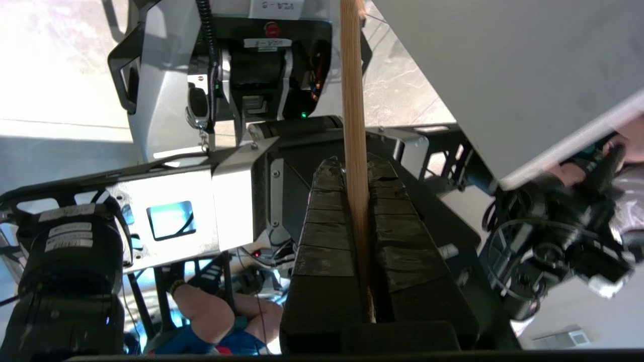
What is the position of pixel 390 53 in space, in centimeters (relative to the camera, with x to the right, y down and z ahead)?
(24.9, -46.7, 114.5)

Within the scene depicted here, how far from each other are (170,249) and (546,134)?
44.7cm

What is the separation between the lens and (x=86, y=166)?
111.0cm

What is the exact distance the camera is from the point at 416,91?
138.1cm

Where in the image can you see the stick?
[354, 116]

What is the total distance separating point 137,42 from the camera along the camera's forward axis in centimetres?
58.4

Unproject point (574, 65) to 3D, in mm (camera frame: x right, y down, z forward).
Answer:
(114, -54, 143)

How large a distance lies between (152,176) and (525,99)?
0.377 meters

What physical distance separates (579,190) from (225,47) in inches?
27.30

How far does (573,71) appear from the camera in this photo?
0.144 meters

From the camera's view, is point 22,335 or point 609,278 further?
point 609,278

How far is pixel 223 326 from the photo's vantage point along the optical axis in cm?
133.9

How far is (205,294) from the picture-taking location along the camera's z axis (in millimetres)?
1356

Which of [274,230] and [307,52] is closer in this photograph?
[274,230]

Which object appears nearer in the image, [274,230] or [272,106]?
[274,230]

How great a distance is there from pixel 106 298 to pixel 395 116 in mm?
1345

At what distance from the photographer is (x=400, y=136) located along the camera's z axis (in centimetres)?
54.5

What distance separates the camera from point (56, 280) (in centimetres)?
31.5
